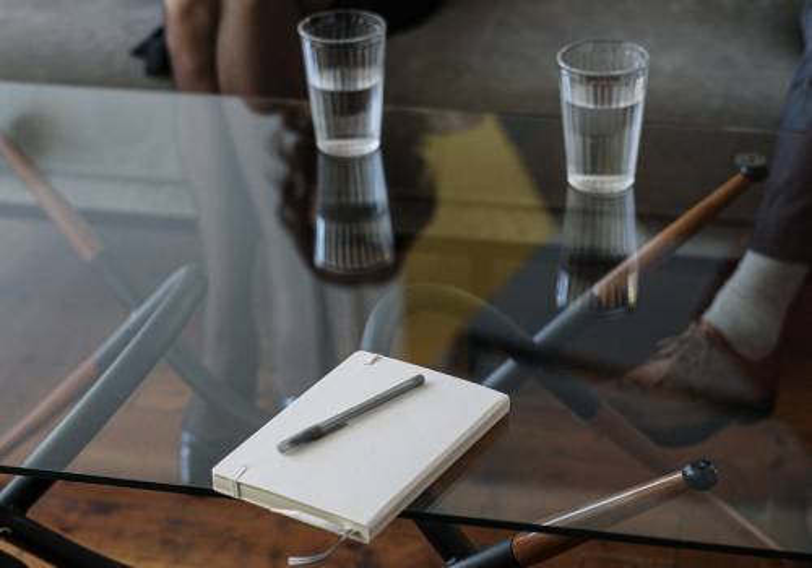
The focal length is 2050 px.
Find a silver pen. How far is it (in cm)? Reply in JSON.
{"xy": [348, 416], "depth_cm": 154.5}
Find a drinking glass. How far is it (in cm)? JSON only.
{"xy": [601, 112], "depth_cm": 184.5}
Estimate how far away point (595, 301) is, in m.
1.768
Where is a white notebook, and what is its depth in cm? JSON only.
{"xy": [362, 448], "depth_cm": 151.4}
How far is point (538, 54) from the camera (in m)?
2.460
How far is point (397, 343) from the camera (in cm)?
168.8
